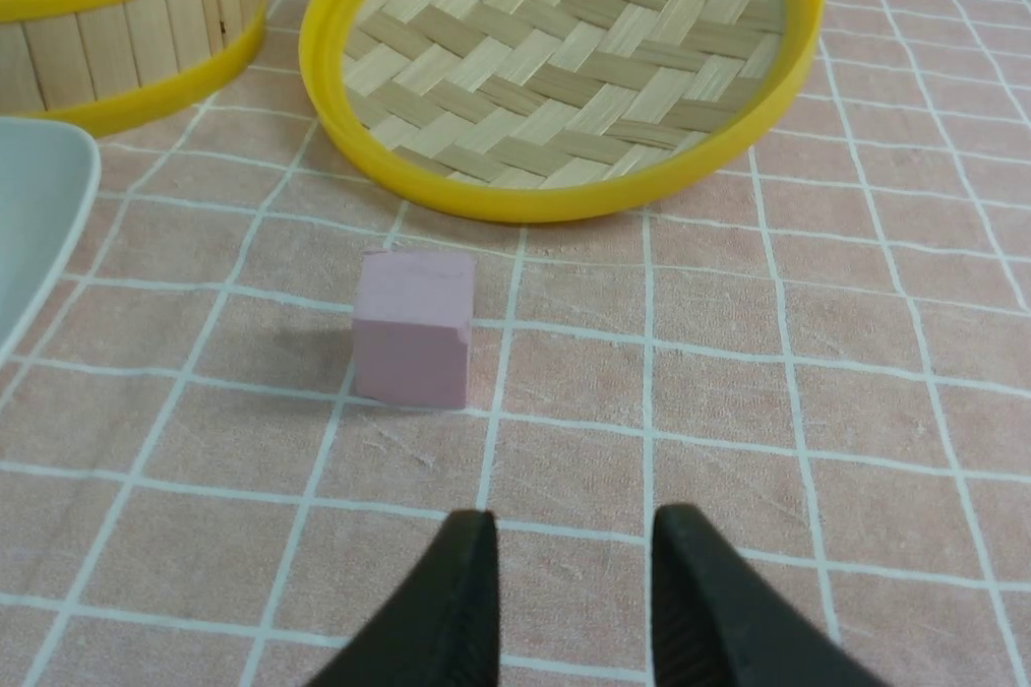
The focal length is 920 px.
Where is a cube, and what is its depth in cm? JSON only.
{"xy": [415, 297], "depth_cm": 27.0}
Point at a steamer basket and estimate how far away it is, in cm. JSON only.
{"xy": [541, 85], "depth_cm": 41.0}
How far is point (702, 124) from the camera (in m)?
0.371
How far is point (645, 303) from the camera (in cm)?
32.8
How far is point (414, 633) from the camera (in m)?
0.085
